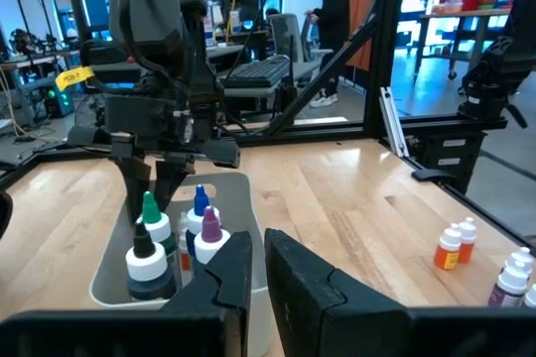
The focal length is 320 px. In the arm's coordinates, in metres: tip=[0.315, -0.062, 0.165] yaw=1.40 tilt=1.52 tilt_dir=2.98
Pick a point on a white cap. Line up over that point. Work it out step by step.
White cap: pixel (466, 226)
Where the gripper would land: below the picture
Error right in the picture: about 0.228 m
Error up in the picture: about 0.190 m
Picture right, in the arm's axes = (cos(yaw), sin(yaw)) = (cos(1.40), sin(1.40)) = (0.170, 0.985)
Picture up, in the arm's axes = (-sin(yaw), cos(yaw)) = (-0.985, 0.170)
Move = error right * picture right + error up * picture up = 0.228 * (0.170, 0.985) + 0.190 * (-0.985, 0.170) = (-0.148, 0.257) m
Goal = tip + move = (0.315, -0.062) + (-0.148, 0.257) = (0.167, 0.195) m
Length of the move = sqrt((-0.148)^2 + 0.257^2) = 0.297 m
Lined up before the move (within 0.02 m)? 0.297 >= 0.02, so no
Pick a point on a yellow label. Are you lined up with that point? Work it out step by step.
Yellow label: pixel (453, 256)
Where the gripper would land: below the picture
Error right in the picture: about 0.212 m
Error up in the picture: about 0.175 m
Picture right, in the arm's axes = (cos(yaw), sin(yaw)) = (cos(1.40), sin(1.40)) = (0.170, 0.985)
Picture up, in the arm's axes = (-sin(yaw), cos(yaw)) = (-0.985, 0.170)
Move = error right * picture right + error up * picture up = 0.212 * (0.170, 0.985) + 0.175 * (-0.985, 0.170) = (-0.136, 0.239) m
Goal = tip + move = (0.315, -0.062) + (-0.136, 0.239) = (0.179, 0.177) m
Length of the move = sqrt((-0.136)^2 + 0.239^2) = 0.275 m
Lined up (within 0.02 m)? 0.275 >= 0.02, so no
